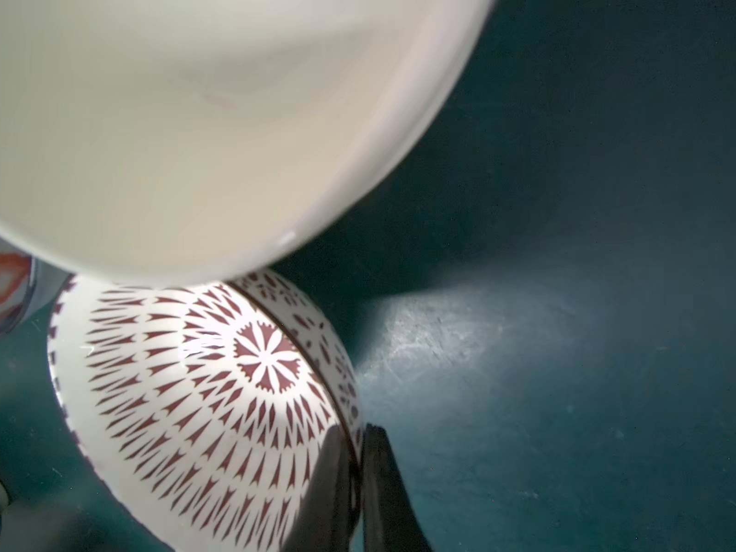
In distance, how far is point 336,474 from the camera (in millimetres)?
74

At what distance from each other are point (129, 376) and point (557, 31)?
18.3 cm

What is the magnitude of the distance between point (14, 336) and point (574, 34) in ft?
1.076

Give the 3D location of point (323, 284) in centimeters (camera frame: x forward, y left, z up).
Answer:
(14.0, 2.0, -0.3)

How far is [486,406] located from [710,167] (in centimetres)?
11.1

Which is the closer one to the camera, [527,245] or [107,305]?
[107,305]

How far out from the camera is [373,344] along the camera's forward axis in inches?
5.73

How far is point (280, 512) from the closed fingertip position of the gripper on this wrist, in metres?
0.041

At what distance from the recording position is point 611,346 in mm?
129

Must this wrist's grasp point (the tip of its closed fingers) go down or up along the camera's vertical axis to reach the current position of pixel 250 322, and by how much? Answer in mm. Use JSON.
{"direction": "up", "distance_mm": 32}

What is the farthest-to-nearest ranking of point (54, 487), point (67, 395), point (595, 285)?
point (54, 487) > point (595, 285) > point (67, 395)

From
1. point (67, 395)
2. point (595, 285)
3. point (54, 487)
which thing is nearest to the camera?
point (67, 395)

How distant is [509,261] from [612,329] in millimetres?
46

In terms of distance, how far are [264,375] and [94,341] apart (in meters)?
0.061

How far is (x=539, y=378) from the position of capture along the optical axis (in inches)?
5.45

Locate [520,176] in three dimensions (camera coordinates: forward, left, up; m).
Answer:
(0.114, -0.054, 0.033)

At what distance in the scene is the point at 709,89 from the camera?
3.91 inches

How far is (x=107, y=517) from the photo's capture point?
23.6 cm

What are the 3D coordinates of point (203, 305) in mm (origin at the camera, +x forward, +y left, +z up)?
(118, 65, -11)

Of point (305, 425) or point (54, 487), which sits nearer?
point (305, 425)

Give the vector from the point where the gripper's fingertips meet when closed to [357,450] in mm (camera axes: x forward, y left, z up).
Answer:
(-17, -4, 8)

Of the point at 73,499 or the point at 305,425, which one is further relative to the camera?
the point at 73,499

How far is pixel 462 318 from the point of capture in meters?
0.135

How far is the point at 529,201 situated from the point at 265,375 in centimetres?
12.0

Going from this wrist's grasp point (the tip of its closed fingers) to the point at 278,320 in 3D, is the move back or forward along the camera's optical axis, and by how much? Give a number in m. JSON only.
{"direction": "back", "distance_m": 0.026}

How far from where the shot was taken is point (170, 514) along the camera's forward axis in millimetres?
108

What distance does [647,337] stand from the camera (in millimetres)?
126
